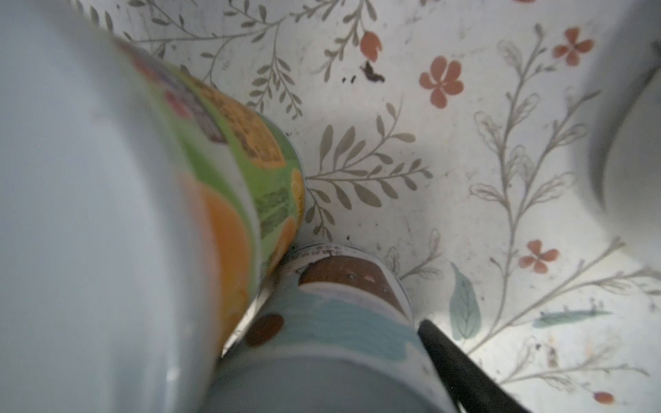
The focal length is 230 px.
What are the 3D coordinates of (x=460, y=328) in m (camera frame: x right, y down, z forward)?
(0.065, 0.055, 0.106)

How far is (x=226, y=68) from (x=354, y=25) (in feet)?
0.185

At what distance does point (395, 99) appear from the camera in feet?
0.310

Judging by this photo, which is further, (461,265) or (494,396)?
(461,265)

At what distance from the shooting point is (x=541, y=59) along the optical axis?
8.6 centimetres

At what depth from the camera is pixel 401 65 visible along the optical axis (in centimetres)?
9.2

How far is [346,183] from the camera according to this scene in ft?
0.335

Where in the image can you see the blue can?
(332, 321)

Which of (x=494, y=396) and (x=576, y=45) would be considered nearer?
(x=494, y=396)

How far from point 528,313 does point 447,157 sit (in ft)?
0.242

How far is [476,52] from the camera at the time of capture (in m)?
0.089

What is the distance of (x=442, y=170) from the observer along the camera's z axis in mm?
96

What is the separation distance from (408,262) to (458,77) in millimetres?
74

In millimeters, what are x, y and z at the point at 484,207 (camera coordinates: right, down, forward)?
(69, 3, 97)

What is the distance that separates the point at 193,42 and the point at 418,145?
10.5 centimetres

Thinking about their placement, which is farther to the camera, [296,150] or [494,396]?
[296,150]

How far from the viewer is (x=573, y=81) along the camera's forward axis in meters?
0.086

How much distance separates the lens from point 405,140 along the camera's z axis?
96 millimetres
